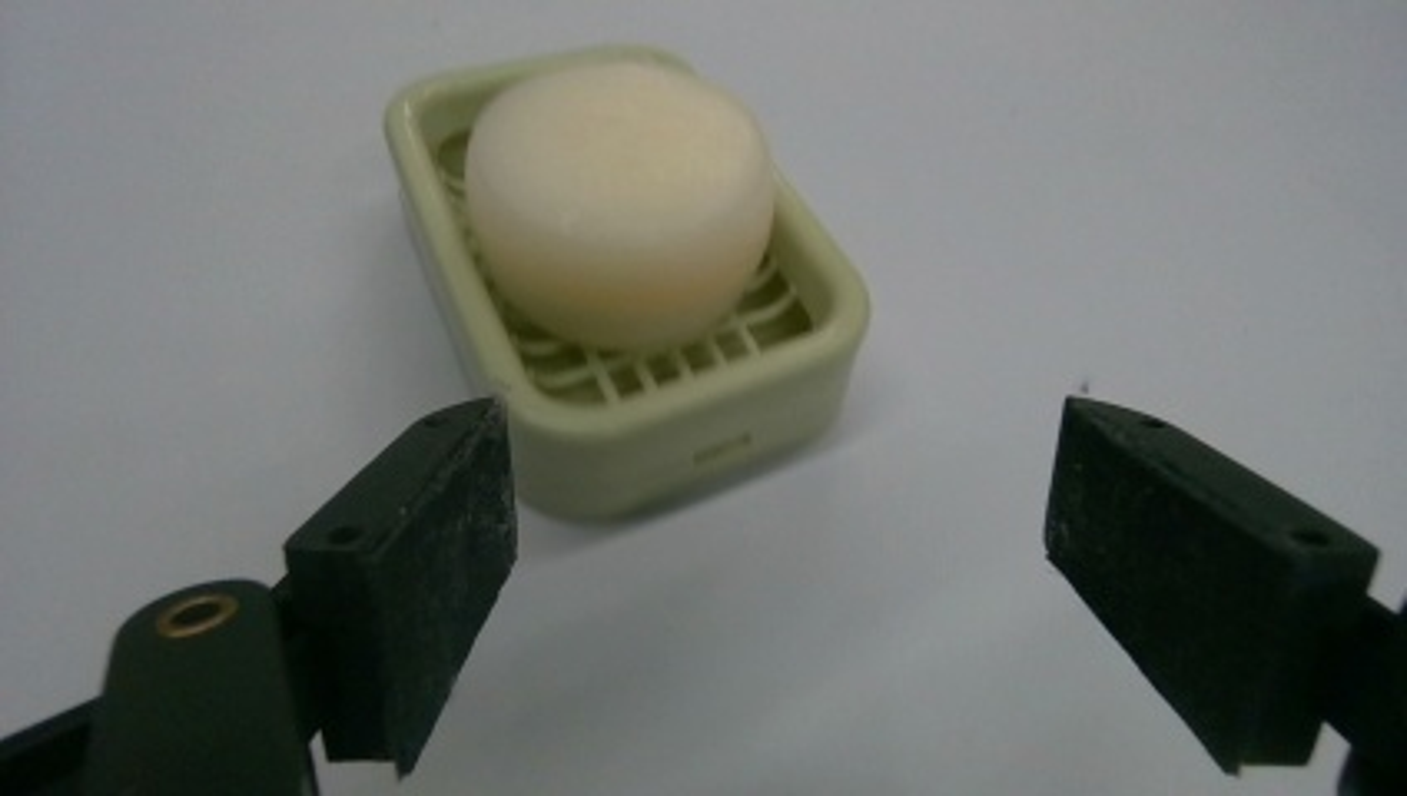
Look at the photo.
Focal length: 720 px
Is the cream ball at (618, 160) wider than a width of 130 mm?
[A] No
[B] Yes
[A] No

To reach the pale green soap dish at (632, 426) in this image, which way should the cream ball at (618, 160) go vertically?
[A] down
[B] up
[A] down

